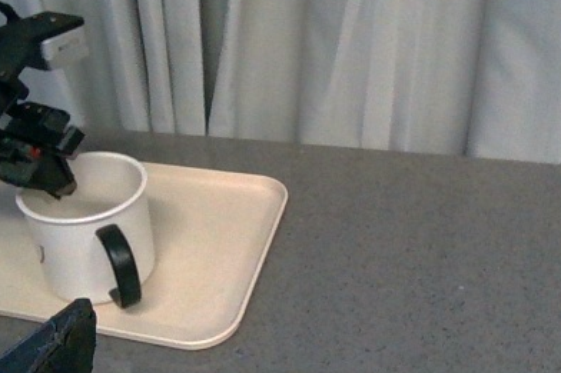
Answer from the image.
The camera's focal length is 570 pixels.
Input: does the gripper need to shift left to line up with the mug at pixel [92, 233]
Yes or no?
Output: Yes.
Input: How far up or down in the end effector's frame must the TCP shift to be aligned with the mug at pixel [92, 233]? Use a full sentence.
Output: The up/down offset of the mug at pixel [92, 233] from the tool axis, in gripper coordinates, is 15.2 centimeters down.
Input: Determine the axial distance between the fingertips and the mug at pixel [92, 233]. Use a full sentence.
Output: In the pointing direction, the distance still to close between the jaws and the mug at pixel [92, 233] is 24.9 centimeters.
